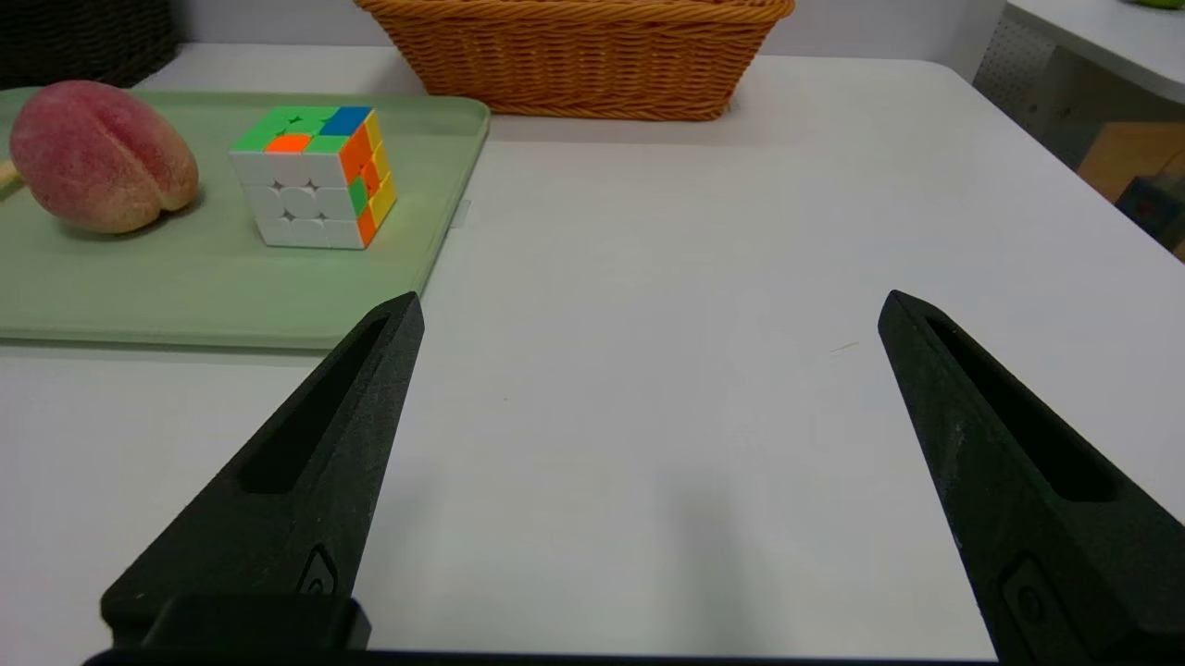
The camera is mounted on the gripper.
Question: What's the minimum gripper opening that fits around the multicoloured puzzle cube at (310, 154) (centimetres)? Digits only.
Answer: 7.7

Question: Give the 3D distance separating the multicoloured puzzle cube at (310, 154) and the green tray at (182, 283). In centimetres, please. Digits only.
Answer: 9.4

